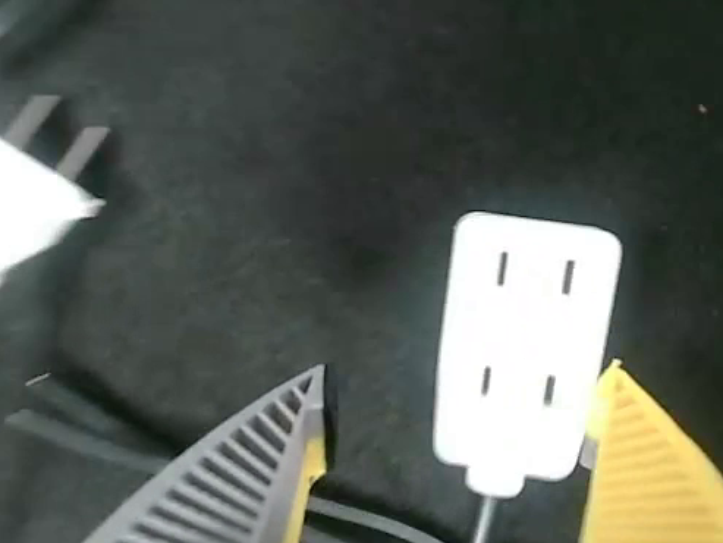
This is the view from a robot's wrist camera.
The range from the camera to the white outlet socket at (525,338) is 12.0 centimeters.
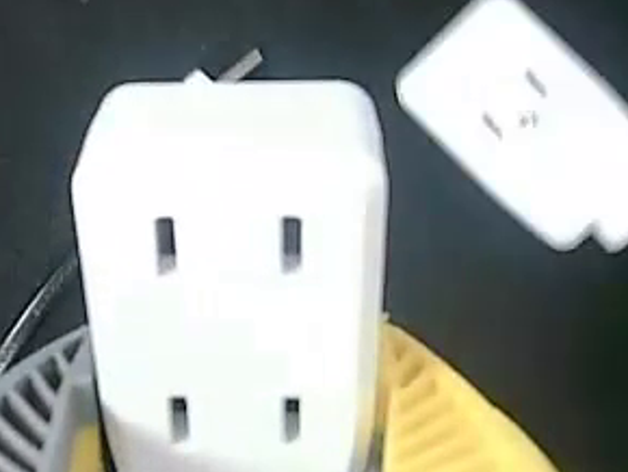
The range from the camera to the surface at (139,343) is 11.2 centimeters.
